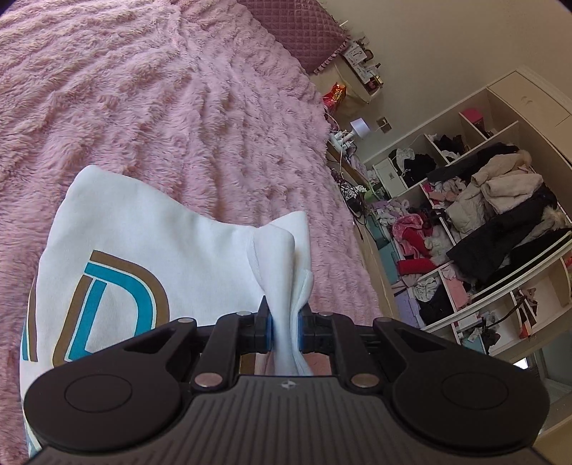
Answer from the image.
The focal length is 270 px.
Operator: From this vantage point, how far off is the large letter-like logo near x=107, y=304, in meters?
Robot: 0.13 metres.
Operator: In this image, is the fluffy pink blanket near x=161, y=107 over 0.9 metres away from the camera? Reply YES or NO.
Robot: NO.
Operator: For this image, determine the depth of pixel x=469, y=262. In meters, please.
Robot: 1.47 metres.
